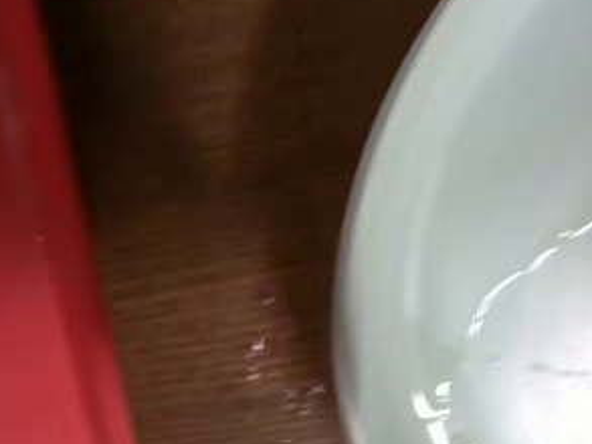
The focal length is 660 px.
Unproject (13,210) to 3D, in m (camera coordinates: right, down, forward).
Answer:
(-0.057, -0.002, 0.133)

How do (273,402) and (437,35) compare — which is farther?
(273,402)

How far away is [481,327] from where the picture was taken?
0.427 feet

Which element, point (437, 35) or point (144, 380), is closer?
point (437, 35)

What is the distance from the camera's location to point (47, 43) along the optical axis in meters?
0.128

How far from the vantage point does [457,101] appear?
4.80 inches

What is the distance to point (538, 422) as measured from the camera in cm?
13.4

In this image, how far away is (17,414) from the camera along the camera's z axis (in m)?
0.141

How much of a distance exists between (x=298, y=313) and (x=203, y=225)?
2.7 cm

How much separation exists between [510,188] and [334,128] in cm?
3.6

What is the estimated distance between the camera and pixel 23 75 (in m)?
0.128

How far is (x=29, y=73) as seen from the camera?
0.128 m

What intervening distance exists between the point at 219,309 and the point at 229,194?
0.024 m

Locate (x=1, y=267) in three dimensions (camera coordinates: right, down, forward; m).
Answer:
(-0.061, 0.009, 0.135)

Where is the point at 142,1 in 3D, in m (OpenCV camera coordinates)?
(-0.029, -0.041, 0.126)

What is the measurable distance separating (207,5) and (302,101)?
0.083 feet

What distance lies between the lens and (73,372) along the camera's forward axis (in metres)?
0.139

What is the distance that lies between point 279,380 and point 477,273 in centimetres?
4.7

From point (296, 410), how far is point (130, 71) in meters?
0.078

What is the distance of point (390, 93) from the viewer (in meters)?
0.124
